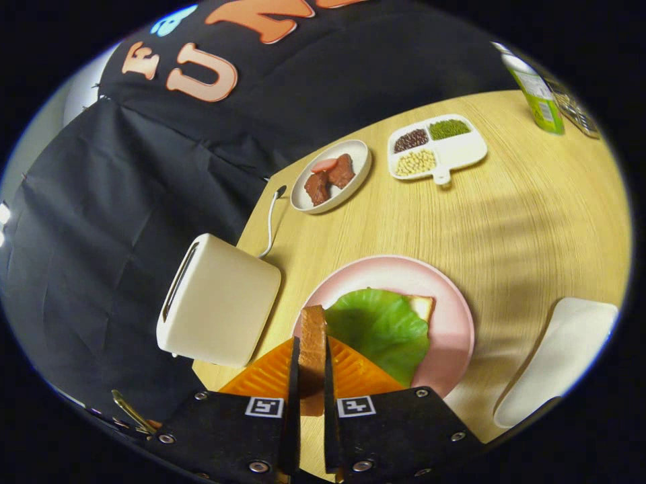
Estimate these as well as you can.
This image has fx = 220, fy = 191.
- Guess how far the pink plate at pixel (454, 316) is from the lens. Answer in centimetres.
- 15.2 cm.
- Find the distance between the bread slice at pixel (313, 336) and the camera. Answer in centimetres.
- 11.8 cm.
- Camera distance of the point at (348, 365)? Answer in centimetres.
- 10.0 cm.
- Camera distance of the point at (457, 254)? Answer in centimetres.
- 19.5 cm.
- Is the point at (455, 265) less than 40 cm away from where the picture was taken? Answer yes or no.
- Yes.
- How far off is the point at (217, 266) from whoever took this picture? Answer in centimetres.
- 28.0 cm.
- What's the depth of the point at (352, 262) in this frame? Answer in centimetres.
- 24.2 cm.
